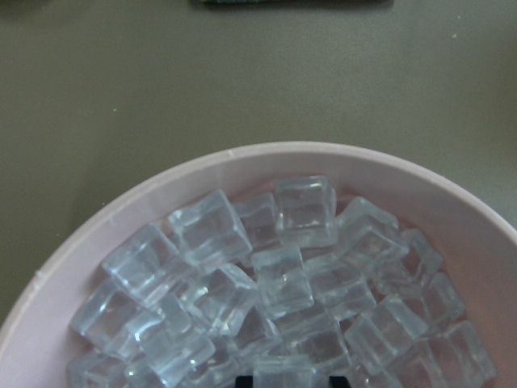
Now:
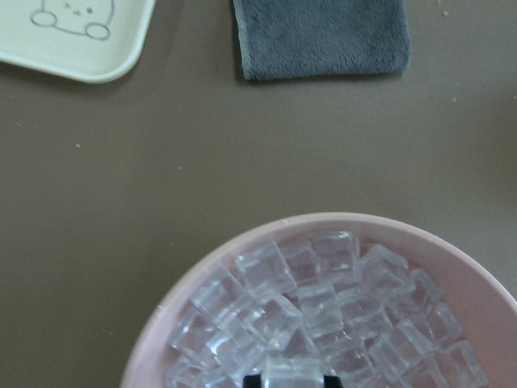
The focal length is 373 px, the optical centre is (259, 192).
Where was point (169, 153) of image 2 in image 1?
[102, 90]
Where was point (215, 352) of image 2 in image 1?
[138, 338]
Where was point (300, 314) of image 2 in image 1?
[256, 287]
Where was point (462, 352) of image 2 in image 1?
[464, 335]
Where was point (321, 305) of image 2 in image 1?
[285, 277]
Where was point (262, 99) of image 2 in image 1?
[222, 27]
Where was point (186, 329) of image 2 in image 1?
[102, 309]
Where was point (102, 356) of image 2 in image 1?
hidden
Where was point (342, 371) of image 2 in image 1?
[311, 361]
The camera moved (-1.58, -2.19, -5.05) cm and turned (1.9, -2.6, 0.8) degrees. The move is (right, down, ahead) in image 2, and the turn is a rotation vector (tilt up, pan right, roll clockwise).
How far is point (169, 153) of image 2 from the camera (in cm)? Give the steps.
Match in image 1: (102, 90)
Lens distortion: small
With the camera's turn undone = (102, 90) rotated by (-1.9, 2.6, -0.8) degrees = (121, 107)
Disparity in x = 121 - 169 = -48 px
Pixels from centre = 121 - 259 = -138 px
Depth = (focal length × move right - pixels from centre × move ahead) / disparity = (373 × (-1.58) - (-138) × (-5.05)) / (-48) = (-589.34 - 696.9) / (-48) = -1286.24 / (-48) = 26.8 cm
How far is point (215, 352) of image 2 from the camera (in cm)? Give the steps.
Match in image 1: (138, 338)
Lens distortion: small
With the camera's turn undone = (138, 338) rotated by (-1.9, 2.6, -0.8) degrees = (157, 352)
Disparity in x = 157 - 215 = -58 px
Pixels from centre = 157 - 259 = -102 px
Depth = (focal length × move right - pixels from centre × move ahead) / disparity = (373 × (-1.58) - (-102) × (-5.05)) / (-58) = (-589.34 - 515.1) / (-58) = -1104.44 / (-58) = 19.0 cm
